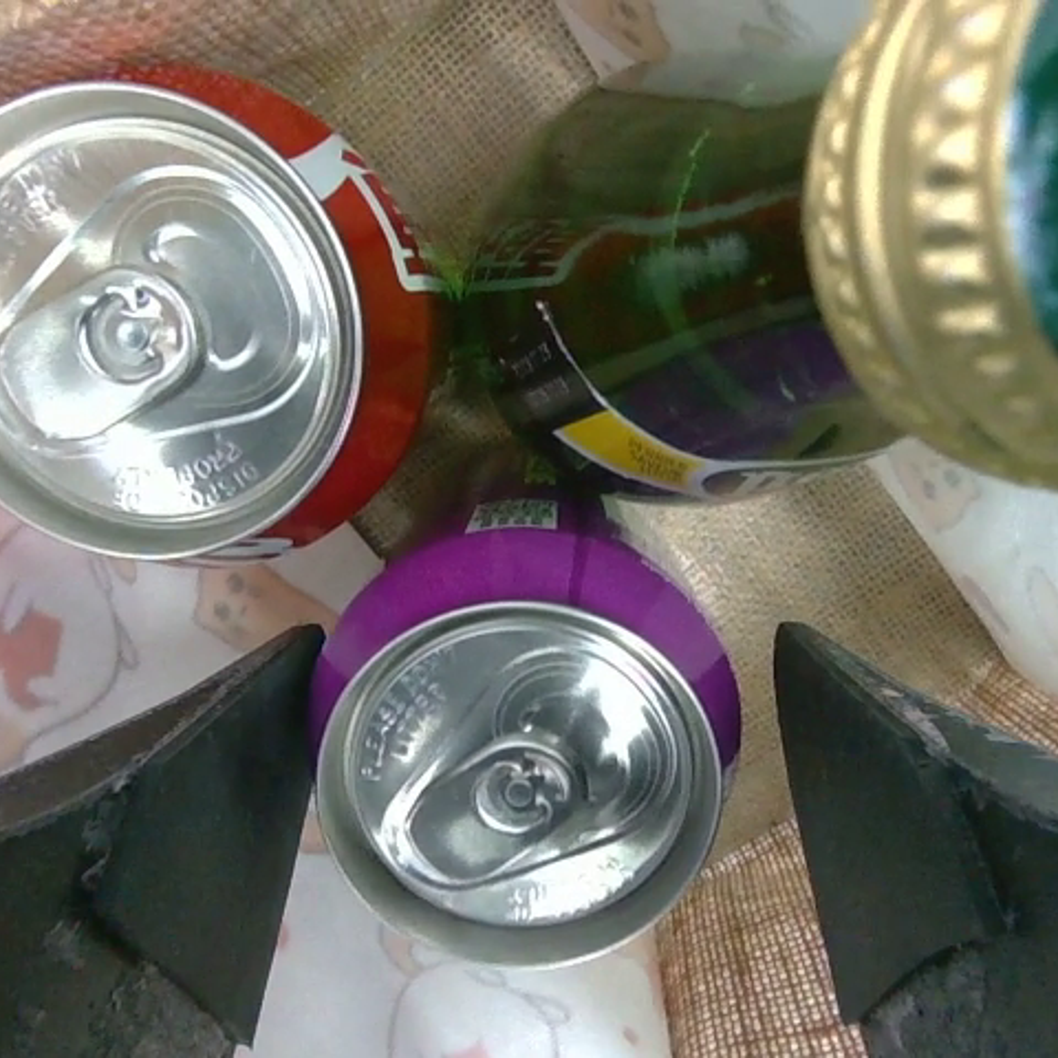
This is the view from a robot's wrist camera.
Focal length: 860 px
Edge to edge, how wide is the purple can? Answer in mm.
55 millimeters

